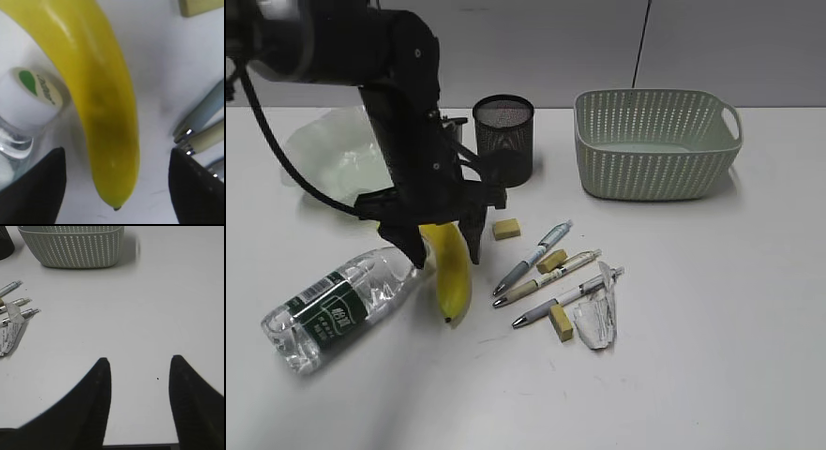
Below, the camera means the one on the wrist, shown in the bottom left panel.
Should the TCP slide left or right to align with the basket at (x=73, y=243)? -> Left
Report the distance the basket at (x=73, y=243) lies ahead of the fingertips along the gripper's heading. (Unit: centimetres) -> Approx. 38.1 centimetres
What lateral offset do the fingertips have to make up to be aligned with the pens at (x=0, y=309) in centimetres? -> 25.2 centimetres left
